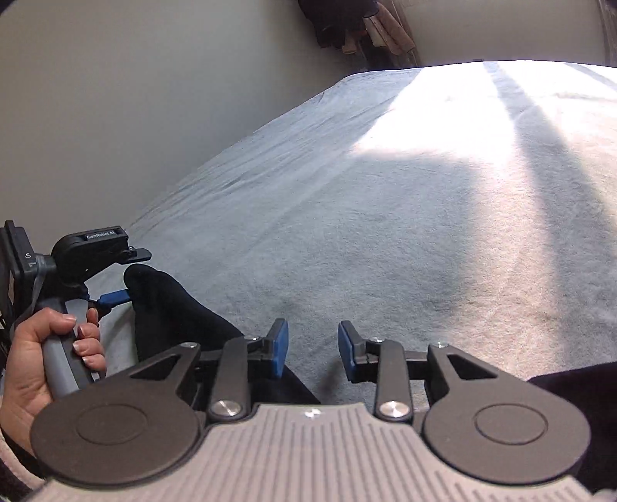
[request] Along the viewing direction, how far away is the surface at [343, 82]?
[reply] 1.18 m
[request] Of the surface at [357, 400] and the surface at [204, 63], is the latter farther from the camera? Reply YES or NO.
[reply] YES
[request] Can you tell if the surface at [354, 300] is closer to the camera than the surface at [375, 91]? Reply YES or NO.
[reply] YES
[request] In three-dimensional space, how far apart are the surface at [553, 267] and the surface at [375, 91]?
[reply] 0.87 m
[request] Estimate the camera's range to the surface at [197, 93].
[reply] 1.33 m
